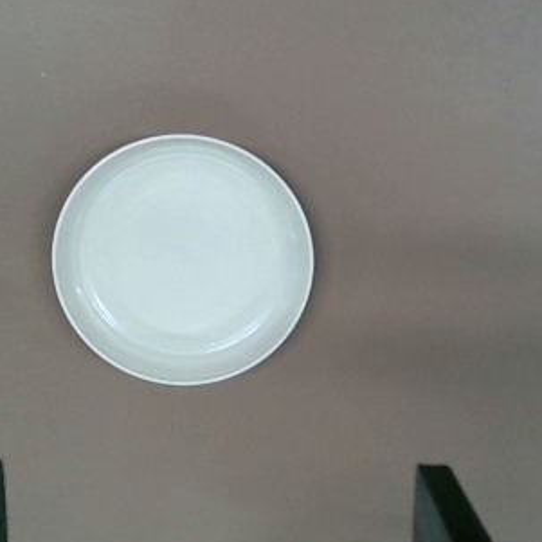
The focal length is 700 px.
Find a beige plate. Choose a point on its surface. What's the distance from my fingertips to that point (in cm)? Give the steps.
Where the fingertips would meet: pixel (216, 479), depth ≈ 16.4 cm
Beige plate: pixel (184, 258), depth ≈ 54.8 cm
Forward = object depth − fingertip depth = 54.8 − 16.4 = 38.4 cm
Right of the fingertips ≈ -5.0 cm
Down from the fingertips ≈ -3.5 cm
Straight-line distance = √(forward² + right² + down²) = √(38.4² + (-5.0)² + (-3.5)²) = 38.9 cm
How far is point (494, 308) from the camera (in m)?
0.57
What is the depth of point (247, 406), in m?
0.58
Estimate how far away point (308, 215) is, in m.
0.55
